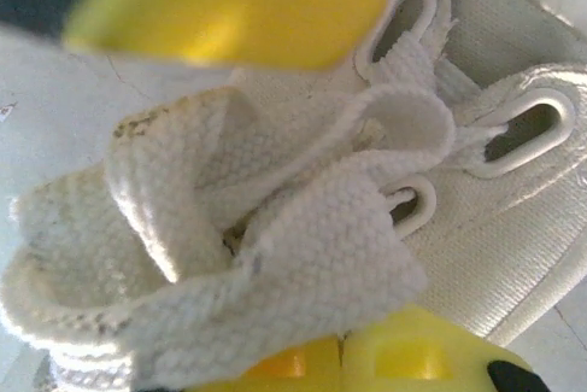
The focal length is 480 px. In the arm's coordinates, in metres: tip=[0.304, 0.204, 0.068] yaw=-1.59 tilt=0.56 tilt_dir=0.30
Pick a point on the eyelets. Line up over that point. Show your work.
Eyelets: pixel (527, 130)
Where the gripper would land: (375, 258)
Offset right in the picture ≈ 0.037 m
Offset up in the picture ≈ 0.035 m
Picture right, in the arm's axes = (cos(yaw), sin(yaw)) = (cos(-1.59), sin(-1.59)) = (-0.019, -1.000)
Picture up, in the arm's axes = (-sin(yaw), cos(yaw)) = (1.000, -0.019)
Move = offset right × picture right + offset up × picture up = 0.037 × (-0.019, -1.000) + 0.035 × (1.000, -0.019) = (0.034, -0.038) m
Target = tip + move = (0.304, 0.204) + (0.034, -0.038) = (0.338, 0.166) m
Length of the move = √(0.034² + (-0.038)²) = 0.051 m
Lined up already (within 0.02 m)? 0.051 ≥ 0.02, so no
